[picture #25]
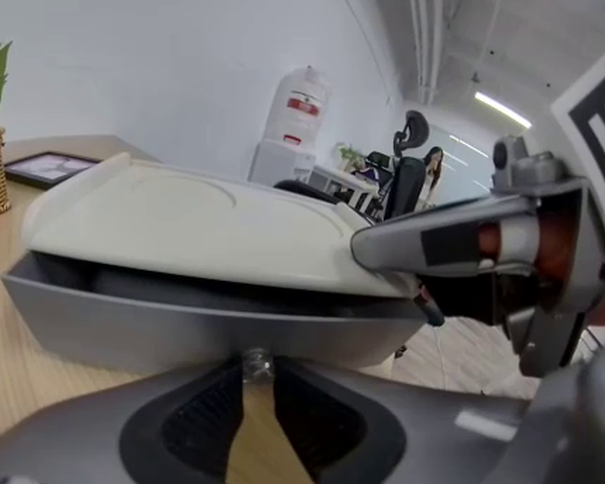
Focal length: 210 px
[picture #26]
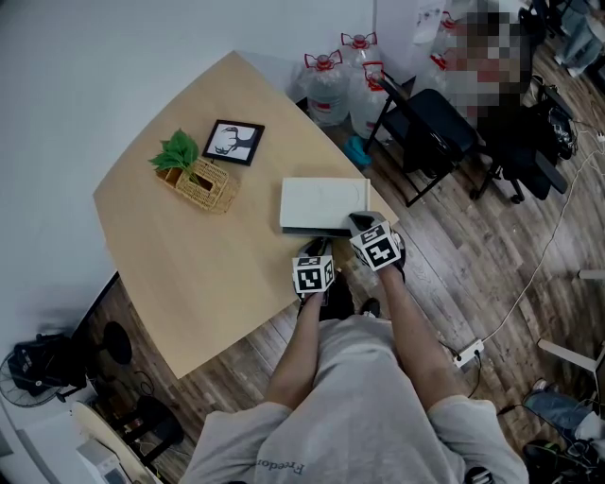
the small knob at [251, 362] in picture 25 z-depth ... 9.8 centimeters
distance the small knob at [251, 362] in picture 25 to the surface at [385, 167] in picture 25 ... 354.7 centimeters
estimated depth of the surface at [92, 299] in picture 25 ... 6.1 centimeters
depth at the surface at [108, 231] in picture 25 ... 7.4 centimeters
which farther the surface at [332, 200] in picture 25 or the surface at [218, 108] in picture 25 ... the surface at [218, 108] in picture 25
